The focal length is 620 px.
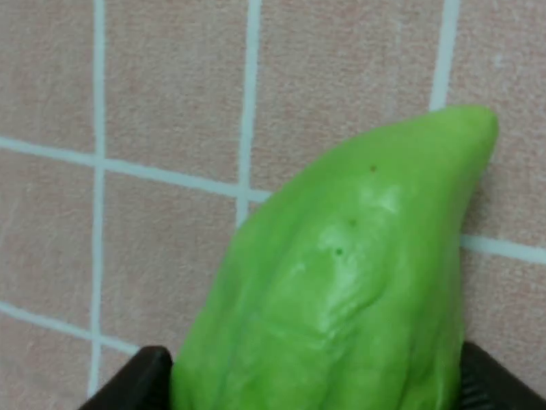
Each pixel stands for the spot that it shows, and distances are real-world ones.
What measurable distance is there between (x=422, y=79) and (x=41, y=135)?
111mm

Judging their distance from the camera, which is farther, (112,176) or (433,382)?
(112,176)

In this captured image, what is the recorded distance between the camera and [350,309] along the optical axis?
8.6cm

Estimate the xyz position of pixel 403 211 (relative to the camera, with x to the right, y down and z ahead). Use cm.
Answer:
(1.9, 0.1, 9.1)

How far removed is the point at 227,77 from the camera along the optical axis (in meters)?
0.153

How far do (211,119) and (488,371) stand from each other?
0.091 metres

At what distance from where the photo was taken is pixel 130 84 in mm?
166

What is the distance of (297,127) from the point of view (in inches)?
5.78

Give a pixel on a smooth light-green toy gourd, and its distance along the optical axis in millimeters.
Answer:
[339,295], 86 millimeters

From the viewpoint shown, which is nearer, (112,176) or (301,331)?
(301,331)

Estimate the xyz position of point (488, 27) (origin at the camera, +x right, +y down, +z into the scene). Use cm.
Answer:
(4.3, -3.6, 12.5)

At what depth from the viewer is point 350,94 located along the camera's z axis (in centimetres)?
14.0

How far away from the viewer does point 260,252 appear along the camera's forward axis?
10.0 cm

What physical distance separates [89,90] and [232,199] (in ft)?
0.169

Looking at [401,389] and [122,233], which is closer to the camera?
[401,389]

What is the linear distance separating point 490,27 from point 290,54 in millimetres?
44

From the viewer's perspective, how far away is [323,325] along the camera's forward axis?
0.280 ft

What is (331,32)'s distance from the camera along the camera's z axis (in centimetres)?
14.0
